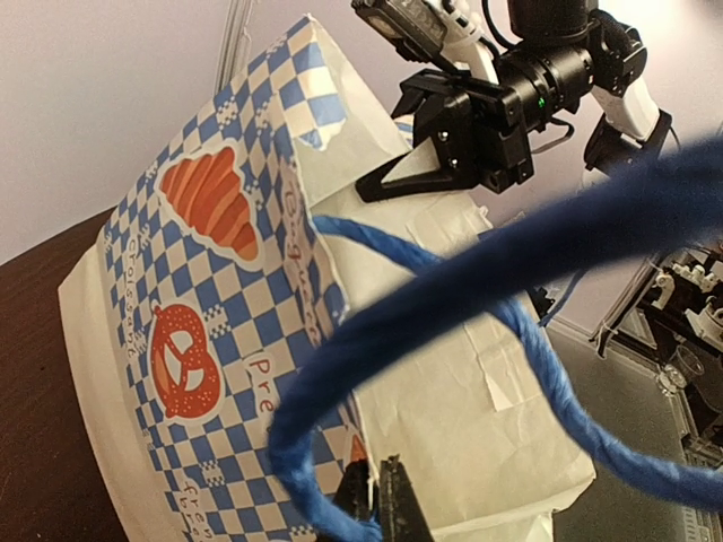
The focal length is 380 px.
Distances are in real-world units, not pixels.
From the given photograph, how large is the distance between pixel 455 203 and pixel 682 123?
61.6cm

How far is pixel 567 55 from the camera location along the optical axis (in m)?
0.22

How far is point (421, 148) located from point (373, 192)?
1.61 inches

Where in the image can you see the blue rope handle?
(453, 297)

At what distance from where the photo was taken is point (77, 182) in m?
0.54

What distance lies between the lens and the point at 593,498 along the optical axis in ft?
1.34

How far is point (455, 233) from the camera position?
0.24m

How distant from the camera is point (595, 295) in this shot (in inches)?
27.89

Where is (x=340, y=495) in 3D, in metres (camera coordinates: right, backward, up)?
(-0.007, -0.073, -0.046)

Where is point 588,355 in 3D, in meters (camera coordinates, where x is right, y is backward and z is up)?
(0.443, -0.686, -0.150)

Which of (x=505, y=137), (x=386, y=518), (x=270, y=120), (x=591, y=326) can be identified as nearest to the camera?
(x=386, y=518)

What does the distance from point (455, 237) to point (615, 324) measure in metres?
0.67

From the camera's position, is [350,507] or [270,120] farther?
[270,120]

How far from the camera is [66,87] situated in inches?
16.77

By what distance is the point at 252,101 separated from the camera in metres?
0.15

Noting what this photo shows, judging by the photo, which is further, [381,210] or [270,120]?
[381,210]

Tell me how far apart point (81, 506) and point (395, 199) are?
39.9 centimetres

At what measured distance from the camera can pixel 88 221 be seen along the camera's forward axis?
0.58 m
